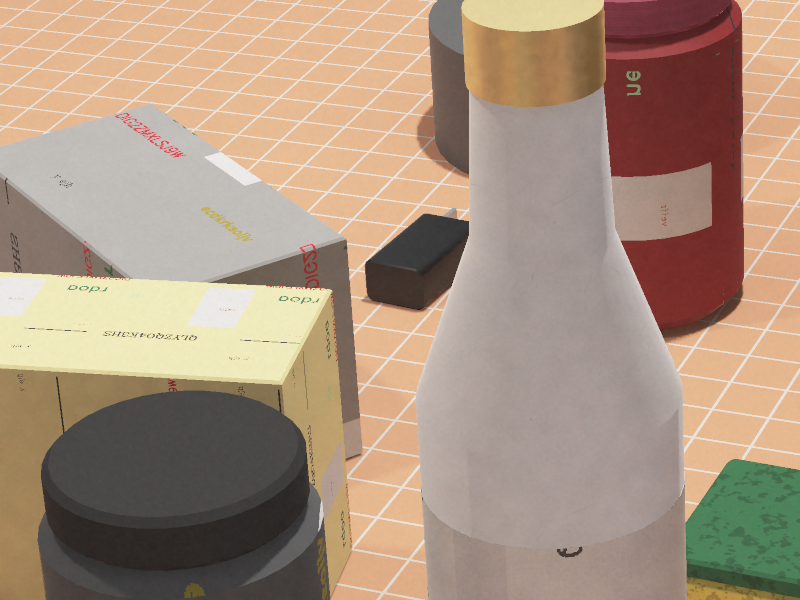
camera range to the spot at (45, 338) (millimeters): 819
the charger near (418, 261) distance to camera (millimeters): 1006
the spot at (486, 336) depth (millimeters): 644
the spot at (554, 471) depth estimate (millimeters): 645
